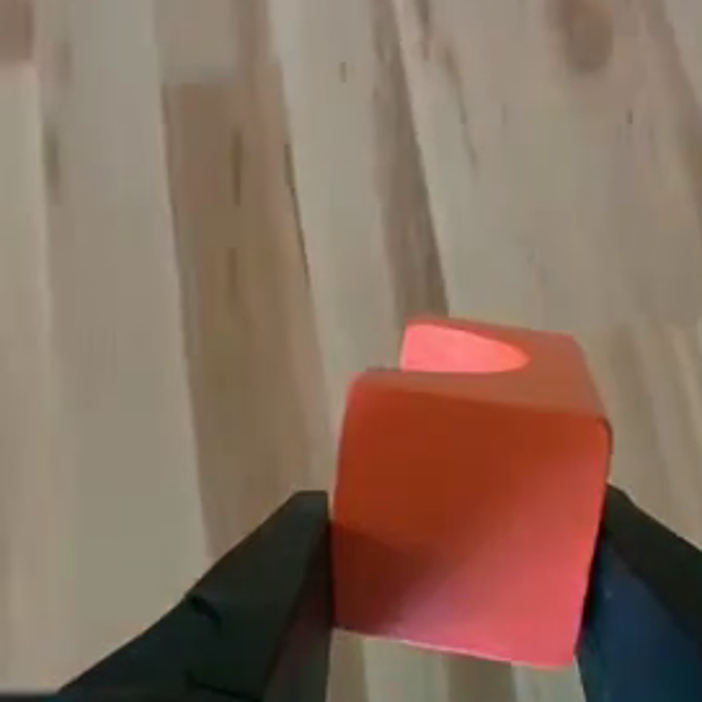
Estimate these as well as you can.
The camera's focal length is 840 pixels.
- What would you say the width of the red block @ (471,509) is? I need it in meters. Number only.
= 0.03
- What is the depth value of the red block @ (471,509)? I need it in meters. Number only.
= 0.09
